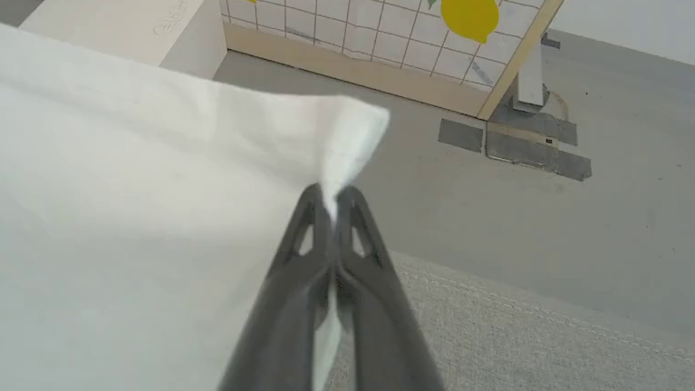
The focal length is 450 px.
Find the distance between the spot at pixel (140, 44) and the camera.
approximately 580mm

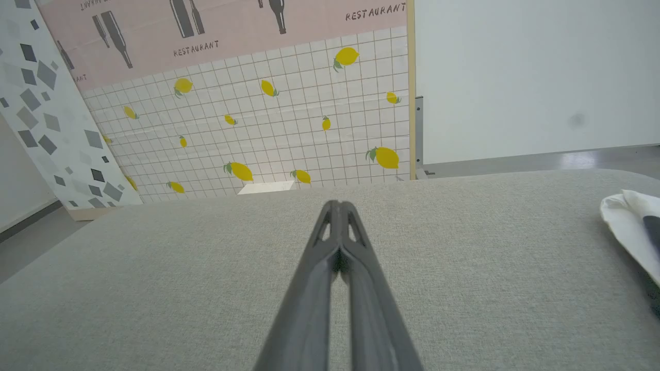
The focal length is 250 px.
Find the distance between the spot at pixel (468, 43) and the camera.
approximately 886mm

